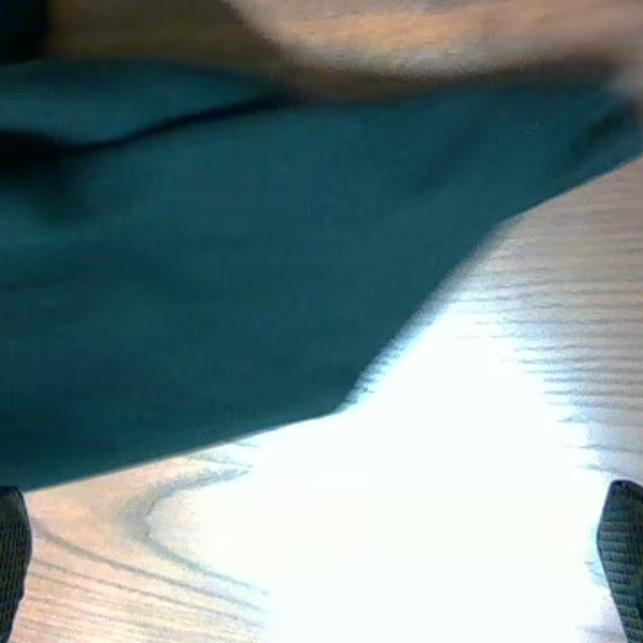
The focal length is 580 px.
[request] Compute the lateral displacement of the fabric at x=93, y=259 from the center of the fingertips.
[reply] Left by 3.9 inches.
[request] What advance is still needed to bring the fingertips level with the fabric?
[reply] 6.9 inches.
